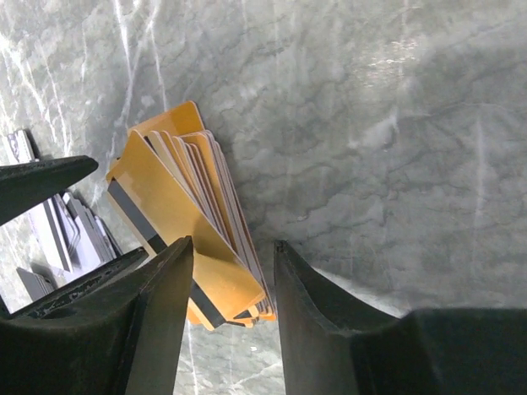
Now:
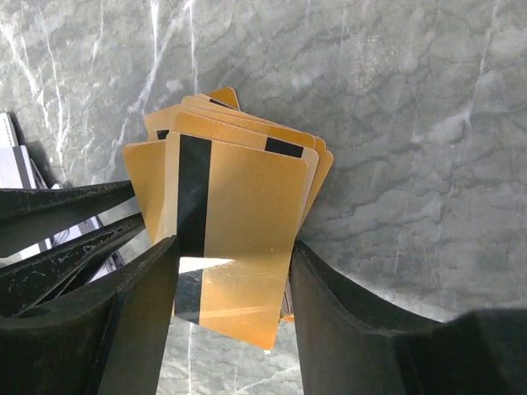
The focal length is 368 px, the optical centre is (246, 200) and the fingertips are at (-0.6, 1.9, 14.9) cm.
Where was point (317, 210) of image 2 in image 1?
[278, 214]
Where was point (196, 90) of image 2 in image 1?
[165, 105]
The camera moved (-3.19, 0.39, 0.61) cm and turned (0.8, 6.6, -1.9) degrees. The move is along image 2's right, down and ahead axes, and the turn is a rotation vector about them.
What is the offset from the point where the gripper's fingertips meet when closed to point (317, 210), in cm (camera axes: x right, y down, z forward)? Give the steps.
Same point in image 1: (278, 214)
Lens distortion: small
Corrected for the turn = (278, 214) rotated by (-0.8, -6.6, 1.9) degrees = (235, 219)
Disparity in x = 235 - 317 = -82 px
Pixels from centre = 235 - 246 = -11 px
Depth = (focal length × move right - pixels from centre × move ahead) / disparity = (368 × (-3.19) - (-11) × 0.61) / (-82) = (-1173.92 - (-6.71)) / (-82) = -1167.21 / (-82) = 14.2 cm
Right of the camera = (x - centre x) × depth / focal length = (317 - 246) × 14.2 / 368 = 2.7 cm
Down from the camera = (y - centre y) × depth / focal length = (210 - 200) × 14.2 / 368 = 0.4 cm
Offset = (right, down, depth) - fingertips = (2.7, 0.4, 14.2) - (-0.6, 1.9, 14.9) = (3.3, -1.5, -0.7) cm
Between the fingers? maybe
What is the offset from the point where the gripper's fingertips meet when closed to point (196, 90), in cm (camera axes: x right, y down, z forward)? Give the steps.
Same point in image 1: (165, 105)
Lens distortion: small
Corrected for the turn = (165, 105) rotated by (-0.8, -6.6, 1.9) degrees = (123, 104)
Disparity in x = 123 - 196 = -73 px
Pixels from centre = 123 - 246 = -123 px
Depth = (focal length × move right - pixels from centre × move ahead) / disparity = (368 × (-3.19) - (-123) × 0.61) / (-73) = (-1173.92 - (-75.03)) / (-73) = -1098.89 / (-73) = 15.1 cm
Right of the camera = (x - centre x) × depth / focal length = (196 - 246) × 15.1 / 368 = -2.1 cm
Down from the camera = (y - centre y) × depth / focal length = (90 - 200) × 15.1 / 368 = -4.5 cm
Offset = (right, down, depth) - fingertips = (-2.1, -4.5, 15.1) - (-0.6, 1.9, 14.9) = (-1.5, -6.4, 0.2) cm
Between the fingers? no
